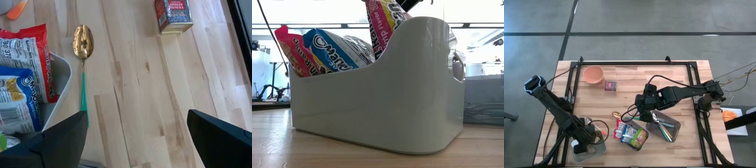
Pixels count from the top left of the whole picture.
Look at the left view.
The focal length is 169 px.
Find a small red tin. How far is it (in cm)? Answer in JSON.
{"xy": [173, 14], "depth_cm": 35.5}
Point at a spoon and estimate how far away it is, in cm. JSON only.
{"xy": [83, 43], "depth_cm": 32.4}
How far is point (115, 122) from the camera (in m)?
0.34
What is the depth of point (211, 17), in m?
0.44
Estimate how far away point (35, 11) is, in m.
0.33
